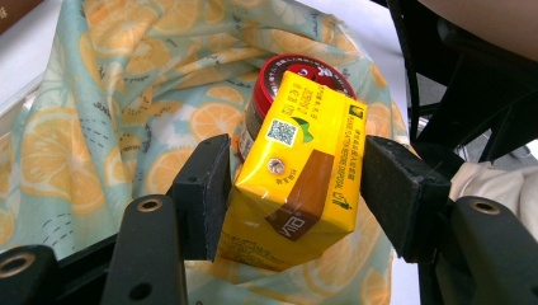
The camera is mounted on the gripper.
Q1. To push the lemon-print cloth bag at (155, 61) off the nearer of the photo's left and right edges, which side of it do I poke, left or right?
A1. right

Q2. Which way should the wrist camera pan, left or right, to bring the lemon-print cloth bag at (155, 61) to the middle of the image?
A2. left

